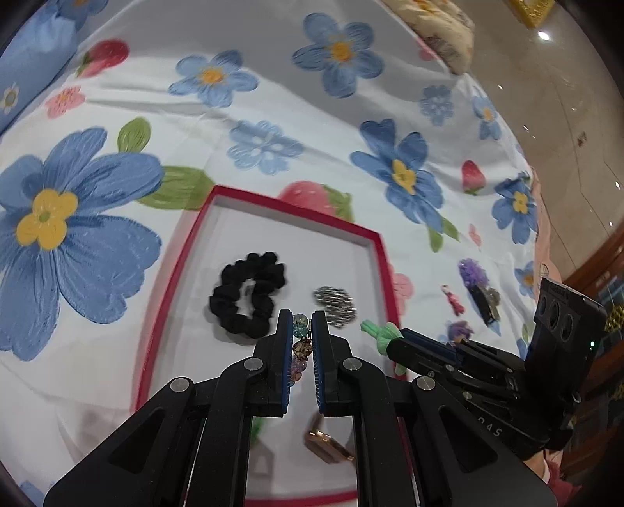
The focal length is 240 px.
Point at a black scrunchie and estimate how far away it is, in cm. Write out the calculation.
Pixel: (261, 268)
Endpoints: (221, 281), (271, 299)
Size in pixels = √((271 − 221)² + (299 − 281)²) = 53 px
Physical size ≈ 4.5 cm
Depth = focal length × physical size / size in pixels = 240 × 4.5 / 53 = 20.4 cm
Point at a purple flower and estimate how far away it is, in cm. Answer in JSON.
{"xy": [473, 275], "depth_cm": 39.6}
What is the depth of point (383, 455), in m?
0.04
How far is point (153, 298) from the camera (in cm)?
16.8
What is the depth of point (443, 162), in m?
0.52
